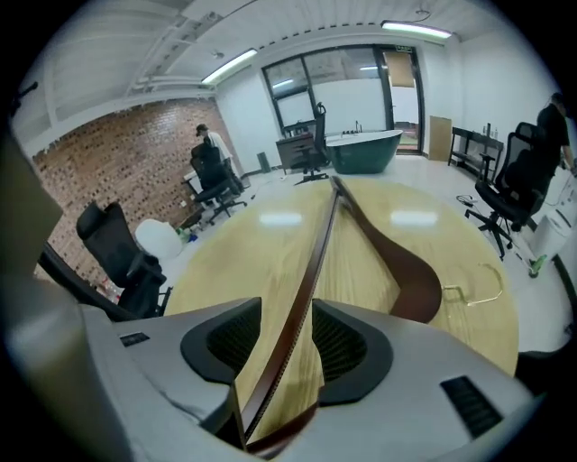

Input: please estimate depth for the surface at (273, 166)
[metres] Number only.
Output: 4.74
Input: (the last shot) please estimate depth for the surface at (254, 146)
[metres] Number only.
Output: 4.41
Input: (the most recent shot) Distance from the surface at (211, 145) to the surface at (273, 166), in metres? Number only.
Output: 2.67
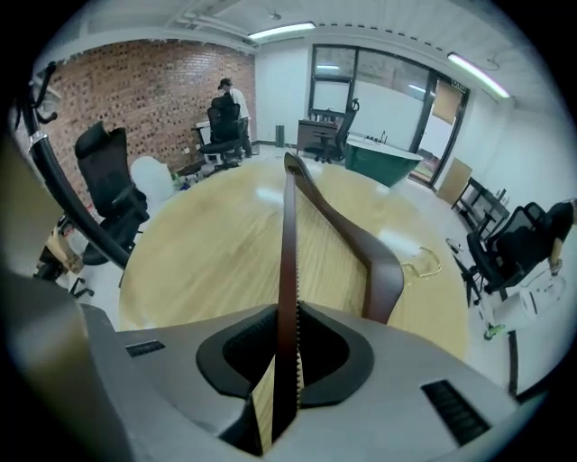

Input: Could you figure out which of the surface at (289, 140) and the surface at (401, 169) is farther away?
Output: surface at (289, 140)
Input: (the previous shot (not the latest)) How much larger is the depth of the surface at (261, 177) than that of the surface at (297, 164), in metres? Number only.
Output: 2.10
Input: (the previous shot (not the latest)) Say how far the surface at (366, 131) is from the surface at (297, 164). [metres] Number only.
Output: 2.93
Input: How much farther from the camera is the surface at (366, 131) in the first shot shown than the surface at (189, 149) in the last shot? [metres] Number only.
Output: 0.62
